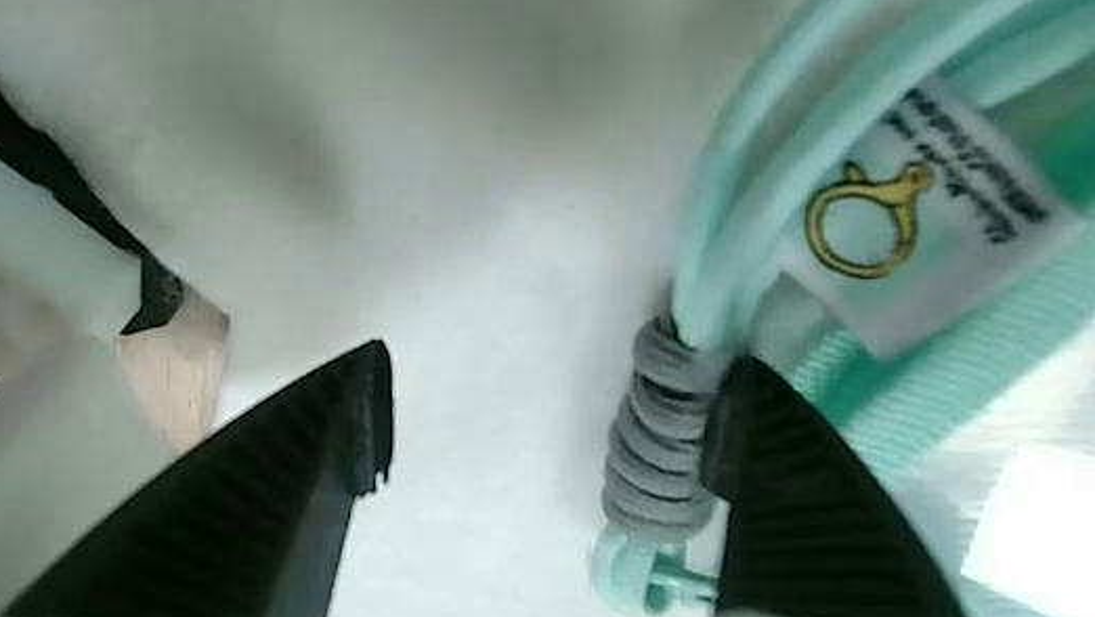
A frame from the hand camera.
How much is the width of the white tag seen at [928, 213] (cm)? Just the number.

3.1

